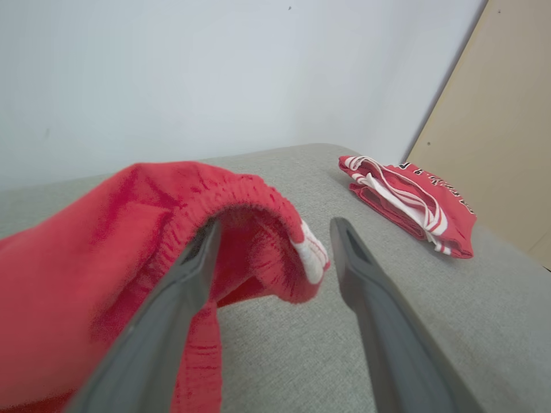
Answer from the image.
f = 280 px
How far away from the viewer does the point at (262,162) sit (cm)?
About 43.6 centimetres.
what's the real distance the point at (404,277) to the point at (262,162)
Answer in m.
They're about 0.256 metres apart.
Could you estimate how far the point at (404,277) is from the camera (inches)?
The depth is 11.4 inches.
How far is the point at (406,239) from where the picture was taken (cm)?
The camera is 35.5 centimetres from the point at (406,239).
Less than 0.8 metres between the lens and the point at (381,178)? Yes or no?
yes
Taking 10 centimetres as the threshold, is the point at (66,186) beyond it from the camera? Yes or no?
yes
